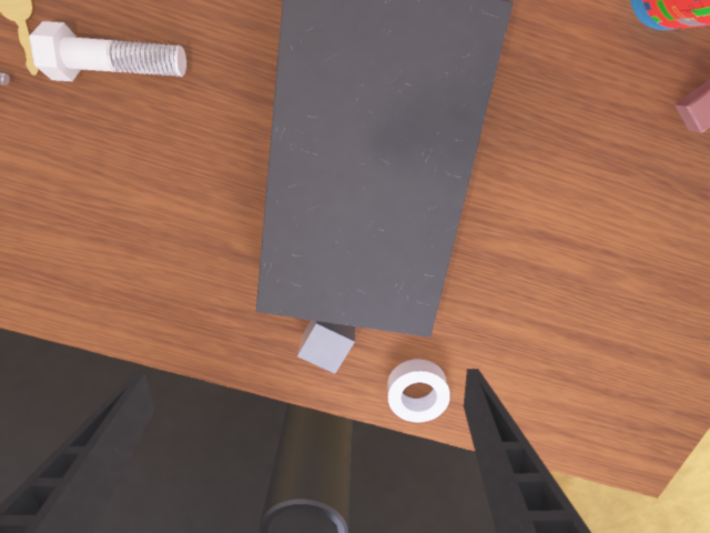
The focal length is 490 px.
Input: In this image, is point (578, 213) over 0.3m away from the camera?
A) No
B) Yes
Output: B
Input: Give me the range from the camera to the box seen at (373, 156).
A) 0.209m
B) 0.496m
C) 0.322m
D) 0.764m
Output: C
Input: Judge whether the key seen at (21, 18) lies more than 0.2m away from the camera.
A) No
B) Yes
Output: B
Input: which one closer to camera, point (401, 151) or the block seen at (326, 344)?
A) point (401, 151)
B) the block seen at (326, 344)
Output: A
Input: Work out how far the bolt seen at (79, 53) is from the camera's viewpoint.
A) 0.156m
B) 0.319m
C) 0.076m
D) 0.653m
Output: B
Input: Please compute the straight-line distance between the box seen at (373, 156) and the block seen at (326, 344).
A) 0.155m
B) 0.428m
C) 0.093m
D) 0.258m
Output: A
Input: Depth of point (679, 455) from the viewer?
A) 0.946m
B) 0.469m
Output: B
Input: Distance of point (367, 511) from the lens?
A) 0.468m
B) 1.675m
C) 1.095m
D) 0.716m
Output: D
